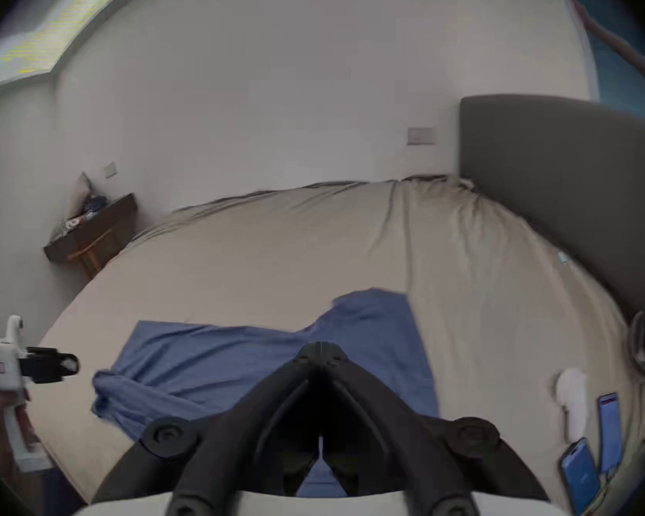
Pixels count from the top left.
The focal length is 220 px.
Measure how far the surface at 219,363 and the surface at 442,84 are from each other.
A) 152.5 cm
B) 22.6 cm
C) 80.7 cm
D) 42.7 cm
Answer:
A)
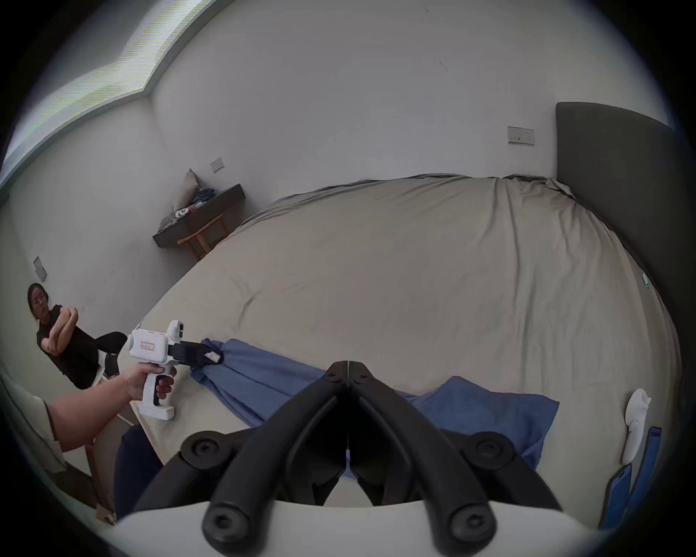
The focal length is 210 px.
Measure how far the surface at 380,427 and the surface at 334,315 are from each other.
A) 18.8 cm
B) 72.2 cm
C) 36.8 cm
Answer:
C)
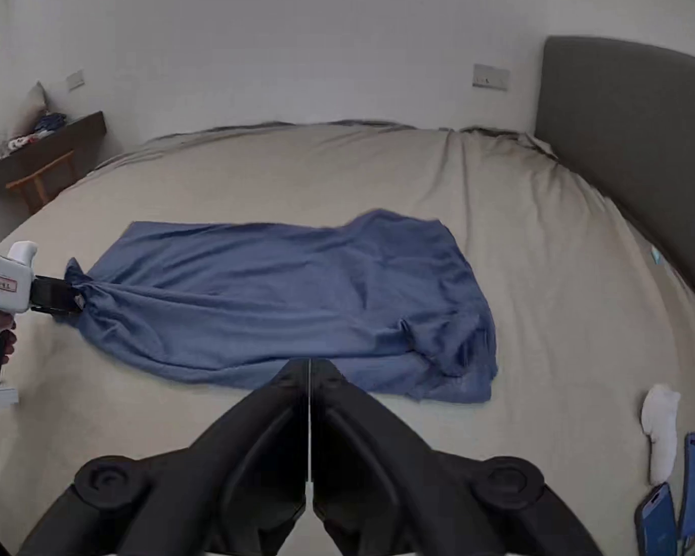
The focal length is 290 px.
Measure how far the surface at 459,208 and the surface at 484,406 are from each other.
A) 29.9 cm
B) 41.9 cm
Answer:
B)
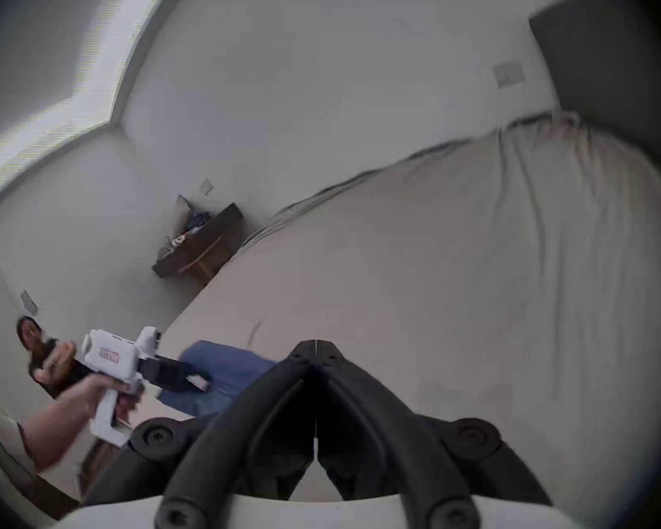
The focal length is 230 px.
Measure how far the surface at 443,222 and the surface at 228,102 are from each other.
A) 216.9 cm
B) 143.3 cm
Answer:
B)
